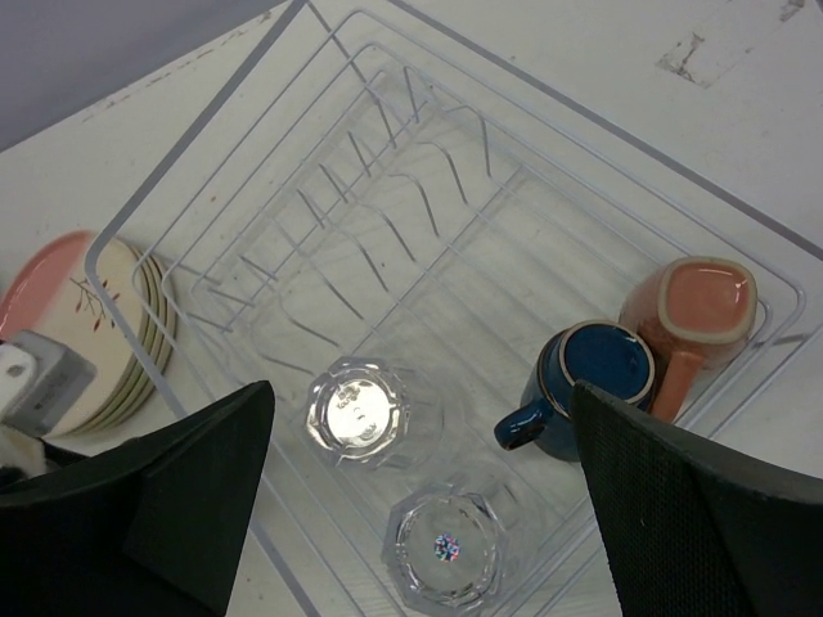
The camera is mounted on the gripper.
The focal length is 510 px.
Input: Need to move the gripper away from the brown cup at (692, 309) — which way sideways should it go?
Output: left
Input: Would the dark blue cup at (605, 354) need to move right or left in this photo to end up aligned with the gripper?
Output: left
